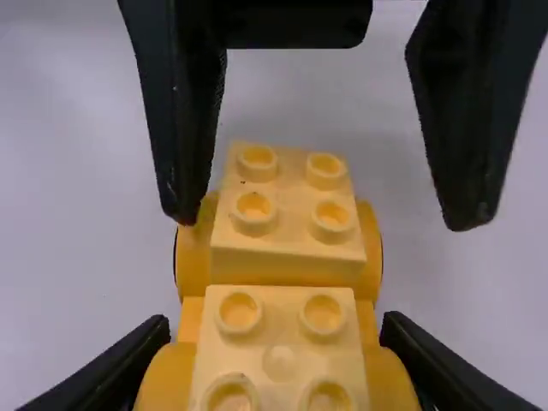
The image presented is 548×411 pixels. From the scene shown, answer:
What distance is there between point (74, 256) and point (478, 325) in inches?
5.64

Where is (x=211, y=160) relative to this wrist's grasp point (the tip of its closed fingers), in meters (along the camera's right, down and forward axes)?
(-0.019, -0.049, 0.002)

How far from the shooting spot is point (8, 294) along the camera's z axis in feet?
0.373

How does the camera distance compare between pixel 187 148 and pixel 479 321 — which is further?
pixel 479 321

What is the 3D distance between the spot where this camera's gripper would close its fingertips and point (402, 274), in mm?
53

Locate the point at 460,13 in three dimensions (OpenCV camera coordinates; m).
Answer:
(0.050, -0.053, 0.090)

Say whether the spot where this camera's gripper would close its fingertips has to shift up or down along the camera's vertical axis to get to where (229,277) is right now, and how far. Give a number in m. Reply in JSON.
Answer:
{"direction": "up", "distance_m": 0.020}

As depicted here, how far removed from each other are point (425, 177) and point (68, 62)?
0.768ft

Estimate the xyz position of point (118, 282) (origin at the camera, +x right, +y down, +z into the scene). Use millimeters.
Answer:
(-55, 26, 117)

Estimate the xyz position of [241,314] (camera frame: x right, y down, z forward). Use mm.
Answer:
(-7, 22, 70)

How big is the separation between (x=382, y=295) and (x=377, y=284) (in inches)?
1.02

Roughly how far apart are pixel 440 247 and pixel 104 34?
271 mm

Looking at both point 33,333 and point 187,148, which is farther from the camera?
point 33,333

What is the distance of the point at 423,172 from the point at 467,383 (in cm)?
11.4

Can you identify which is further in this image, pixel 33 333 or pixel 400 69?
pixel 400 69

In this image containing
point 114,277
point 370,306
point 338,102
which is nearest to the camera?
point 370,306

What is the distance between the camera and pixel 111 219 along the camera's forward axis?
135 mm

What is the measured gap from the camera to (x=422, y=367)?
0.069 metres

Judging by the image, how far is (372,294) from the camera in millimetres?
92

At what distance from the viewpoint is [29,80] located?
0.206 m

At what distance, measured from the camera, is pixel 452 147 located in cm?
7.9

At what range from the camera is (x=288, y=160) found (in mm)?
88

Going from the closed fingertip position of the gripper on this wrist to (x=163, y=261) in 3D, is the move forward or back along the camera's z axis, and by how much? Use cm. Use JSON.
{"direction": "forward", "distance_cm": 2.8}

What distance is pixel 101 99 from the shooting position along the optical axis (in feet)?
0.632

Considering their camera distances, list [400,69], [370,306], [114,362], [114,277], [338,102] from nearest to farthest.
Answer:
[114,362]
[370,306]
[114,277]
[338,102]
[400,69]

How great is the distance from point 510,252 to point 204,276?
0.115 m

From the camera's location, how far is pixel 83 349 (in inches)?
4.03
